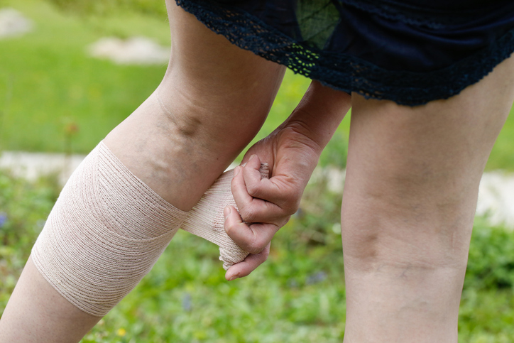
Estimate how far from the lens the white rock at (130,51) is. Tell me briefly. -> Estimated at 11.9 ft.
